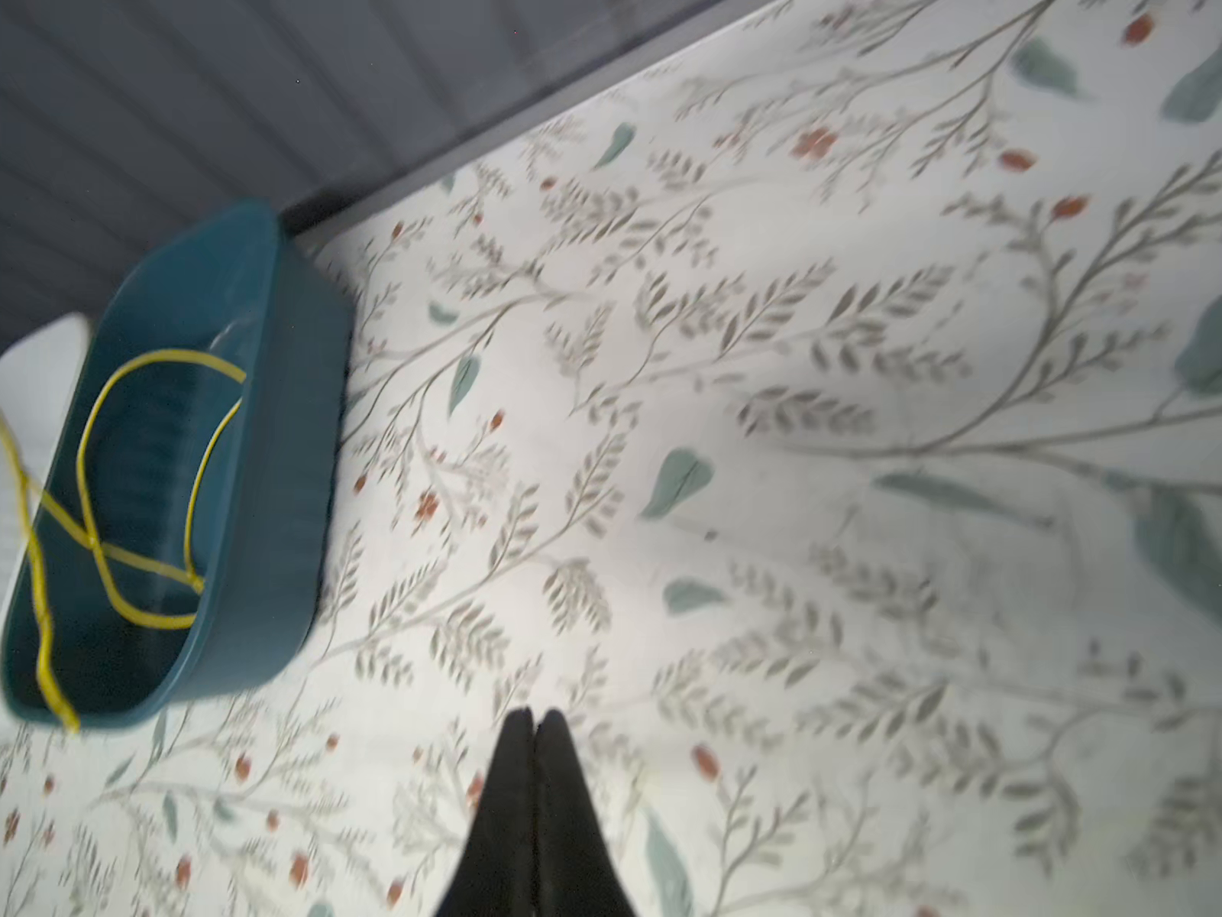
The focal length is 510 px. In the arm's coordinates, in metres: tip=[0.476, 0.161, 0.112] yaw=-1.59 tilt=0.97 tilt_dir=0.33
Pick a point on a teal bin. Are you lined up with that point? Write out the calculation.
Teal bin: at (224, 294)
Going straight down, the gripper lands at: (660, 716)
Error right in the image ≈ -0.249 m
Error up in the image ≈ 0.229 m
Image right, in the arm's axes = (cos(yaw), sin(yaw)) = (cos(-1.59), sin(-1.59)) = (-0.019, -1.000)
Image up, in the arm's axes = (-sin(yaw), cos(yaw)) = (1.000, -0.019)
Move = error right × image right + error up × image up = -0.249 × (-0.019, -1.000) + 0.229 × (1.000, -0.019) = (0.234, 0.245) m
Target = tip + move = (0.476, 0.161) + (0.234, 0.245) = (0.710, 0.406) m
Length of the move = √(0.234² + 0.245²) = 0.339 m
Lined up (within 0.02 m)? 0.339 ≥ 0.02, so no
